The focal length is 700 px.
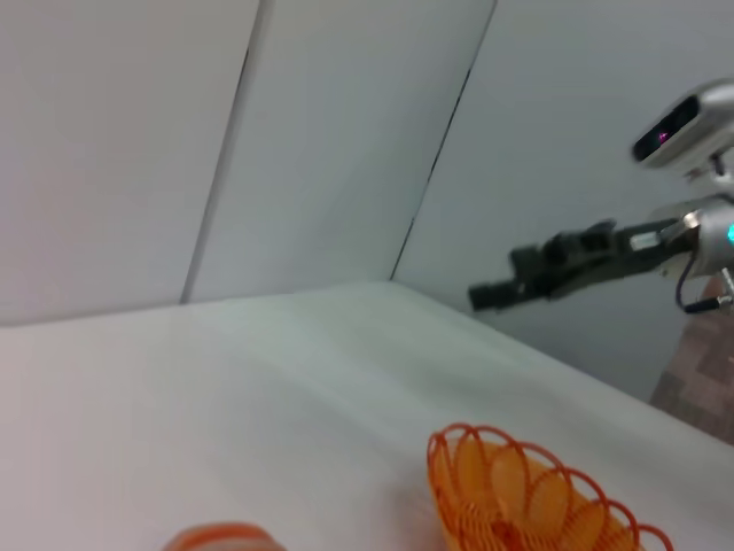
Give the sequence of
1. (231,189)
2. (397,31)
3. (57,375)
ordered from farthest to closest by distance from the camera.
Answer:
1. (397,31)
2. (231,189)
3. (57,375)

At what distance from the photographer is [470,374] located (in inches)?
27.28

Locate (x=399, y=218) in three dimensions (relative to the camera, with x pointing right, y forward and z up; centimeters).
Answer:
(5.0, 86.2, 7.5)

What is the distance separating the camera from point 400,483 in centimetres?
44.8

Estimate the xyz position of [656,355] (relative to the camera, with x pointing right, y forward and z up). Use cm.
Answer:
(34.4, 81.6, -8.9)

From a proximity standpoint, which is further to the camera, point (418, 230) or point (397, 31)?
point (418, 230)

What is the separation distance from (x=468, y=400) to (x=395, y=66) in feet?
1.094

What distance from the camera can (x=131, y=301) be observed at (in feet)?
1.798

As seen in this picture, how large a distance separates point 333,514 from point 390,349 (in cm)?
29.9

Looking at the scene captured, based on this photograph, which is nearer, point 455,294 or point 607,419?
point 607,419

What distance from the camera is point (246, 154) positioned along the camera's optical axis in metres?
0.576

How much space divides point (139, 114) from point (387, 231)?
0.424 m

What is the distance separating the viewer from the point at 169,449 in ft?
1.300

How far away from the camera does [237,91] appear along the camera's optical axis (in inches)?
21.07

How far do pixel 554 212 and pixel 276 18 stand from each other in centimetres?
43.9

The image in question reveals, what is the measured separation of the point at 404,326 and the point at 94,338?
360 millimetres

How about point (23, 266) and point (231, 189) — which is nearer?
point (23, 266)

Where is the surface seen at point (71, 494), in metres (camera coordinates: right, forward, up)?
(-0.136, 0.335, -0.102)

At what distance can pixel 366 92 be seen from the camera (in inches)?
26.69

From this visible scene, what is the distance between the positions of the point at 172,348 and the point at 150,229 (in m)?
0.092

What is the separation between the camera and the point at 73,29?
0.406m

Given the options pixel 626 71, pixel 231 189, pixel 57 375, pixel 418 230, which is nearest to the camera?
pixel 57 375

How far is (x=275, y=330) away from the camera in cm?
62.4
